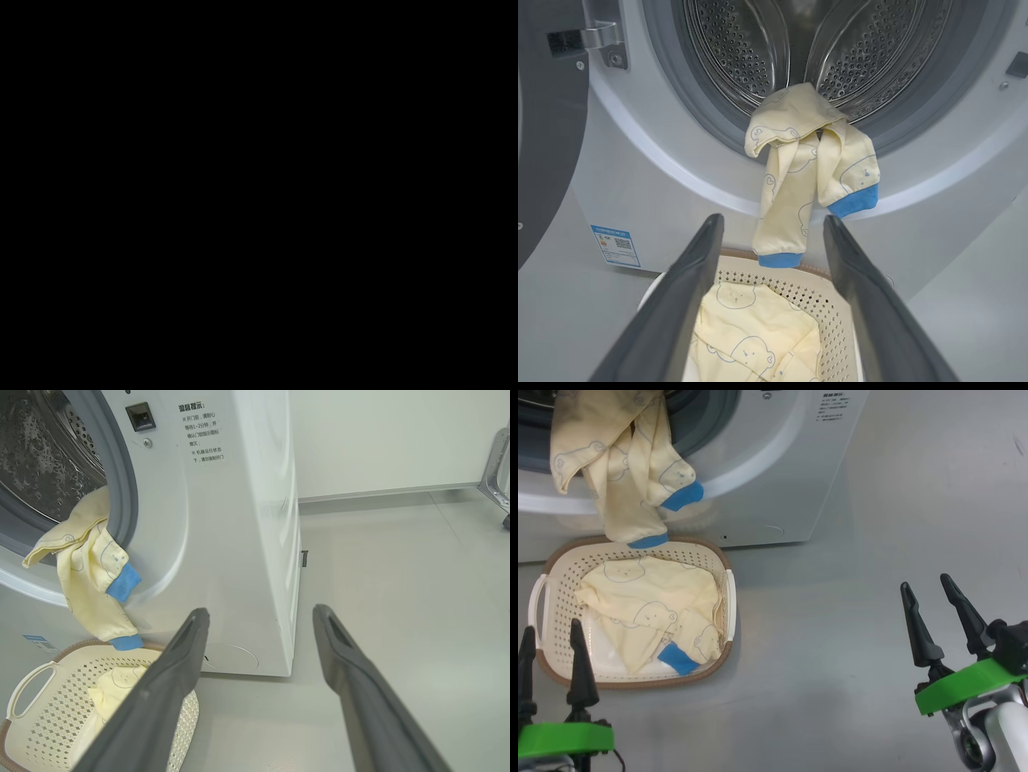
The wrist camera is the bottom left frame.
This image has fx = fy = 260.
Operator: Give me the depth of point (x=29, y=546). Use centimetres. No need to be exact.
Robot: about 41 cm
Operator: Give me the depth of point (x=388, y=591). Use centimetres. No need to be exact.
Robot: about 67 cm
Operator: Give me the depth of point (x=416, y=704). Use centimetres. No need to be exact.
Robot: about 44 cm
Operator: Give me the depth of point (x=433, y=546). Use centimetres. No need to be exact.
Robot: about 77 cm
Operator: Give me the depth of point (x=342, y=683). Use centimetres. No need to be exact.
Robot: about 8 cm
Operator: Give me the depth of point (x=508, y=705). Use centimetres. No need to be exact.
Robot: about 41 cm
